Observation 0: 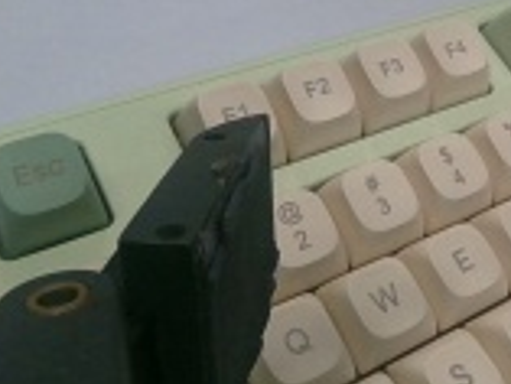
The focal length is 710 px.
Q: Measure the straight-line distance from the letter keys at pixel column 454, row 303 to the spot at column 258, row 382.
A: 40 mm
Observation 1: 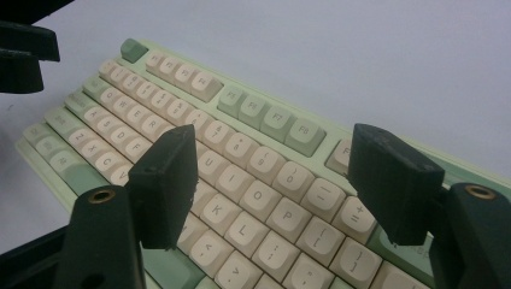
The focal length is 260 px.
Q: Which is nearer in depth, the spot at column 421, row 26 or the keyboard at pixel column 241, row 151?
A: The keyboard at pixel column 241, row 151
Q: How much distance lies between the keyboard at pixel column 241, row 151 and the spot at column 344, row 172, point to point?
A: 59 mm
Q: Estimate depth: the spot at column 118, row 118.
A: 201 mm
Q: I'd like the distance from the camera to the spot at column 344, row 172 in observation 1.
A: 141 mm
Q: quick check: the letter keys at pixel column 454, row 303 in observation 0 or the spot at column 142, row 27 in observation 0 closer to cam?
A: The letter keys at pixel column 454, row 303 in observation 0
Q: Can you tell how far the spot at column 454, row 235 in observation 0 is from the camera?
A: 138 mm
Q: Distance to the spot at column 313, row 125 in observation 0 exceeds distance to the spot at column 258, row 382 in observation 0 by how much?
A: 24 mm
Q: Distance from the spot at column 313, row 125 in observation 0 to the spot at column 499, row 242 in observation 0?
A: 45 mm
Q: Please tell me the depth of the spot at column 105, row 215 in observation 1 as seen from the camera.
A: 62 mm
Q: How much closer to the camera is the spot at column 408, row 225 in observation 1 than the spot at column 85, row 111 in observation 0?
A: 77 mm
